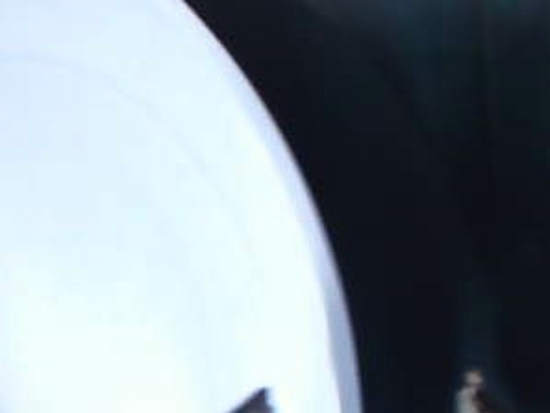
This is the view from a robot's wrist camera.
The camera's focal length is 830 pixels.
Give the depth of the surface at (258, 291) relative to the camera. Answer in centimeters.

15.8 centimeters

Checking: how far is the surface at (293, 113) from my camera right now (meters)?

0.161 meters

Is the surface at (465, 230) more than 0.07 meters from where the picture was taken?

Yes

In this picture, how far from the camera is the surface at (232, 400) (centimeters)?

16.6 centimeters

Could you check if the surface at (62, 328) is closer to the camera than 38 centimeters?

Yes

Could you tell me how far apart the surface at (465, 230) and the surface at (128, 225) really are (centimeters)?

7.1 centimeters

